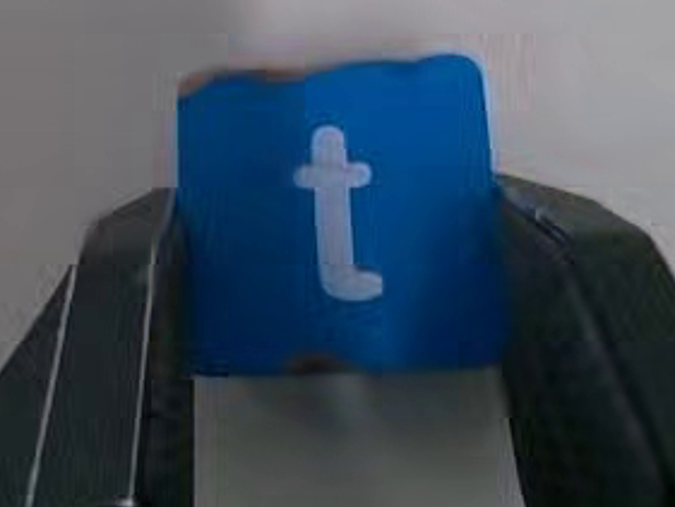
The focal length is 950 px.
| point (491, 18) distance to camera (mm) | 110 |
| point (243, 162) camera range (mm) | 93 |
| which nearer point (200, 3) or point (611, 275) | point (611, 275) |
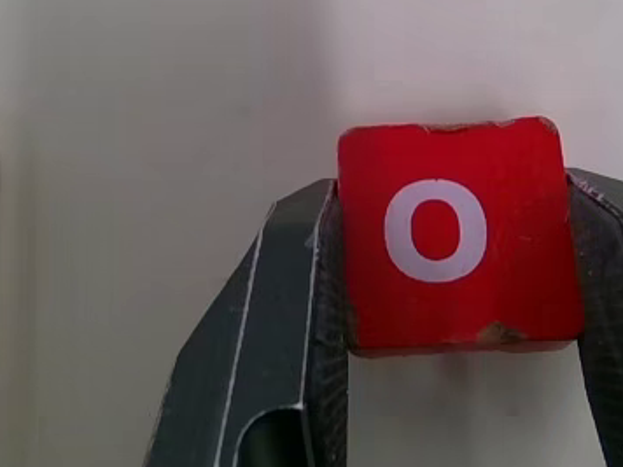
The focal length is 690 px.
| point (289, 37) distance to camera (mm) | 109 |
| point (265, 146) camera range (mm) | 108 |
